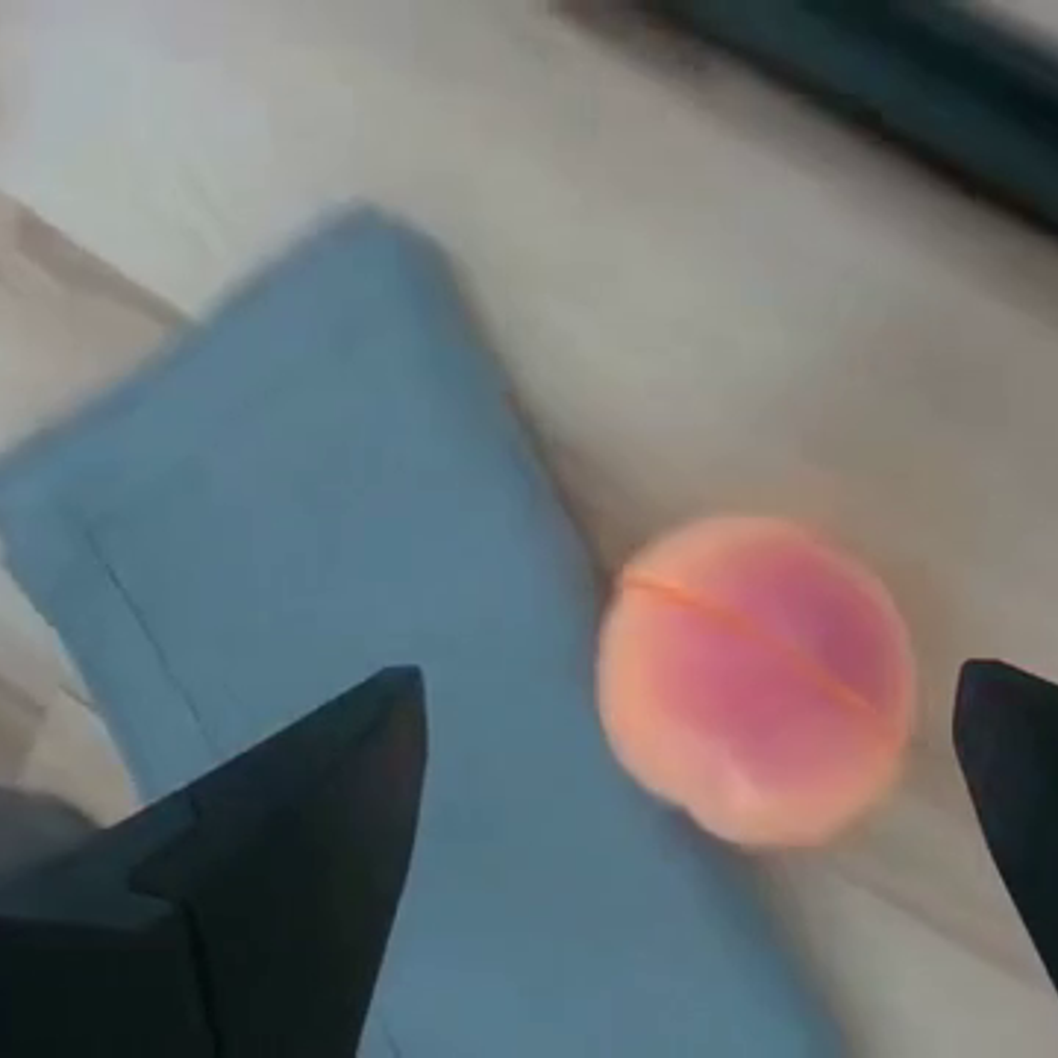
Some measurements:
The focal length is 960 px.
How far should the grey-blue cloth at pixel (283, 524) move left/right, up/down and forward/back, in the camera's frame, to reach where the peach-coloured toy fruit at pixel (753, 636) is?
Options: 3.4 inches to the left, then 0.7 inches down, then 1.9 inches back | 3.4 inches to the right, then 0.7 inches down, then 1.9 inches back
3.4 inches to the right, then 0.7 inches down, then 1.9 inches back
Is the peach-coloured toy fruit at pixel (753, 636) narrow enough to be grasped by fingers that can open only to 3 inches?
Options: No | Yes
Yes
